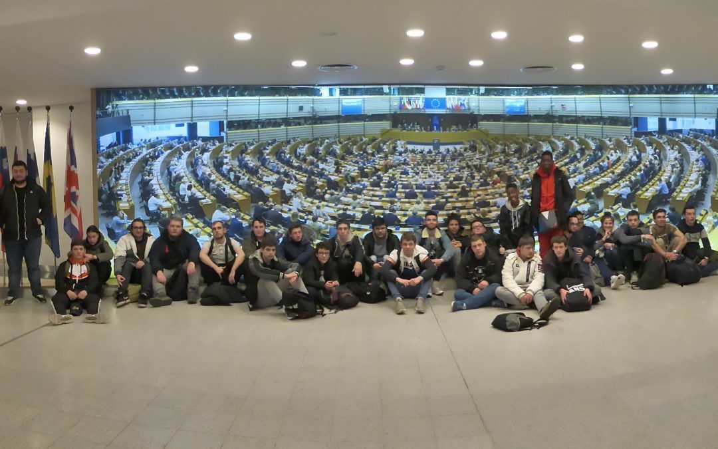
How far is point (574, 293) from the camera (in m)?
7.40
